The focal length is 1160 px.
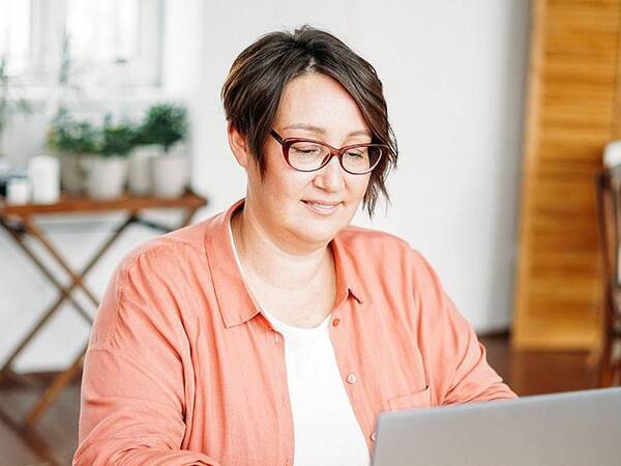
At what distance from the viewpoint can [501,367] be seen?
4738mm

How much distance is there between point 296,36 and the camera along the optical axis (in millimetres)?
1938

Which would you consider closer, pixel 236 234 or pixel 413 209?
pixel 236 234

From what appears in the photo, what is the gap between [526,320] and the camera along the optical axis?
4.95 metres

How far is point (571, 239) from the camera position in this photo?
4902mm

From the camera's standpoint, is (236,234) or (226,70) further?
(226,70)

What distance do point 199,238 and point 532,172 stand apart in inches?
120

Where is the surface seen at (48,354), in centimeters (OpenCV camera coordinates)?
(-100, 47, 443)

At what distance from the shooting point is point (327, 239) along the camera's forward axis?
6.38 ft

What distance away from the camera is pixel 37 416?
13.1 ft

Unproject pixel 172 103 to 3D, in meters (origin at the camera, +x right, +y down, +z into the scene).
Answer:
(-0.53, -0.50, 4.41)

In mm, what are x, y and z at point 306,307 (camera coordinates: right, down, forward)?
(-6, 129, 2018)

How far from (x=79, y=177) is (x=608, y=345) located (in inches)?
77.4

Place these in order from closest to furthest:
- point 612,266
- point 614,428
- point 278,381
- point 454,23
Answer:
point 614,428 → point 278,381 → point 612,266 → point 454,23

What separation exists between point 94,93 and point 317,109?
272 centimetres

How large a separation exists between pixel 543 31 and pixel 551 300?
1.14 meters

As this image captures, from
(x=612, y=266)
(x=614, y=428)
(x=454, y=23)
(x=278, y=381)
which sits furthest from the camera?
(x=454, y=23)

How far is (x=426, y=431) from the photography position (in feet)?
4.42

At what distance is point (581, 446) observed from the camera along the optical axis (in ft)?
4.79

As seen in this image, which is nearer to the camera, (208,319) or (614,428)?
(614,428)

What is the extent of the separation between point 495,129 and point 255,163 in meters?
3.15

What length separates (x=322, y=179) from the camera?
6.13ft

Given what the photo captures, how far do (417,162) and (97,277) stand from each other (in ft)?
4.58
